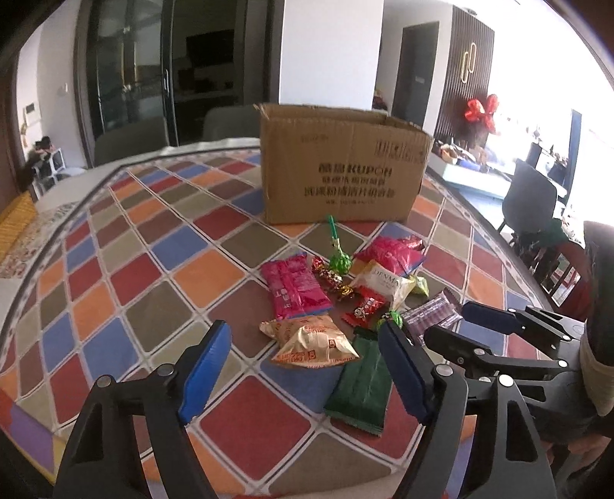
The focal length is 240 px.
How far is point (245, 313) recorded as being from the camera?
0.737 ft

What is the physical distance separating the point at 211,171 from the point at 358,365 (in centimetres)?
47.9

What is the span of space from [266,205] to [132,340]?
0.759 feet

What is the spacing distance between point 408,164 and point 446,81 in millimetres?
2561

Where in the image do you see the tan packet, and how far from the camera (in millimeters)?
(311, 342), 162 millimeters

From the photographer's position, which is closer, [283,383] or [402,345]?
[402,345]

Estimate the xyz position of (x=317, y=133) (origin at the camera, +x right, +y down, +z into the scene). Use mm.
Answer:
(15, -144, 239)

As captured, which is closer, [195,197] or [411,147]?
[411,147]

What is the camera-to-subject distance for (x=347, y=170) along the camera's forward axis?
279 mm

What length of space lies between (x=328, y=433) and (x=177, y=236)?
1.001 feet

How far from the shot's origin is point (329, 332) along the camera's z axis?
0.17 metres

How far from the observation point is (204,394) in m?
0.07

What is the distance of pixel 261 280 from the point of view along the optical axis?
0.26 m

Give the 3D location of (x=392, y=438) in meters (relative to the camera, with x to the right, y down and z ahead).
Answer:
(0.070, 0.140, 0.138)

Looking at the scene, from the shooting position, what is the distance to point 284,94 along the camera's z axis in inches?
45.51

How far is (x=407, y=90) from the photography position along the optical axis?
2.53 m

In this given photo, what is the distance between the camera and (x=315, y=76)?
1.09m

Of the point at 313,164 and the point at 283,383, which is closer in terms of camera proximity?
the point at 283,383
